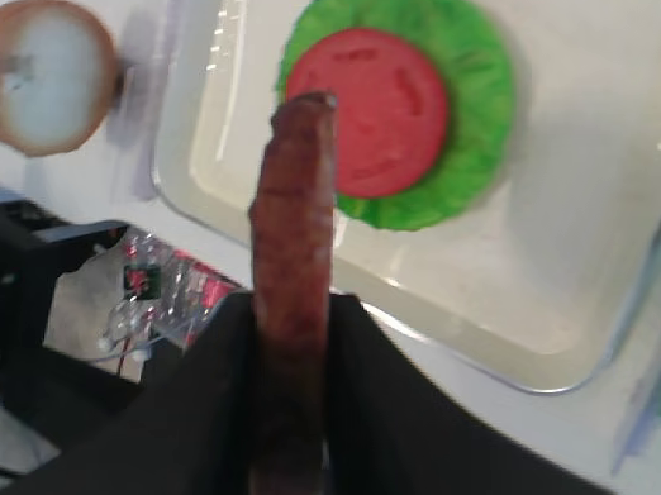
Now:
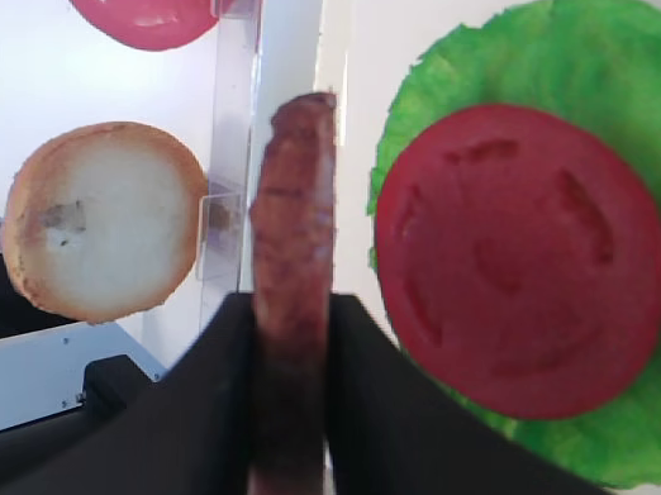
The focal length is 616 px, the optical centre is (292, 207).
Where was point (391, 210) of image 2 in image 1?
[296, 86]
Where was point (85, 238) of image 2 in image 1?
[30, 86]
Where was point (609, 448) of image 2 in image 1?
[403, 212]
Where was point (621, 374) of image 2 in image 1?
[416, 170]
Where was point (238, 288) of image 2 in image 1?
[151, 140]
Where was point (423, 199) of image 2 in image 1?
[317, 79]
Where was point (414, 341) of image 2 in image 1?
hidden
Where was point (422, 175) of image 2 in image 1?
[318, 64]
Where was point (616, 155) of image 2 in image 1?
[425, 62]
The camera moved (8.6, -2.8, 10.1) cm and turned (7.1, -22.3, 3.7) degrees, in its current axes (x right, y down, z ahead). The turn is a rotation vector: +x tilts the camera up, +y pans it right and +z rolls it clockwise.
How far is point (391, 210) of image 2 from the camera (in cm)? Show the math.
In image 1: (296, 86)
Lens distortion: small
Corrected for the turn = (296, 86) rotated by (-7.1, 22.3, -3.7) degrees = (541, 150)
Parallax in x = 541 - 391 = 150 px
Pixels from centre = 541 - 292 = 249 px
Depth = (focal length * move right - pixels from centre * move ahead) / parallax = (616 * 8.6 - 249 * 10.1) / 150 = (5297.6 - 2514.9) / 150 = 2782.7 / 150 = 18.6 cm
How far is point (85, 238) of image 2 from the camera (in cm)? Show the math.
In image 1: (30, 86)
Lens distortion: small
Corrected for the turn = (30, 86) rotated by (-7.1, 22.3, -3.7) degrees = (282, 179)
Parallax in x = 282 - 85 = 197 px
Pixels from centre = 282 - 292 = -10 px
Depth = (focal length * move right - pixels from centre * move ahead) / parallax = (616 * 8.6 - (-10) * 10.1) / 197 = (5297.6 - (-101)) / 197 = 5398.6 / 197 = 27.4 cm
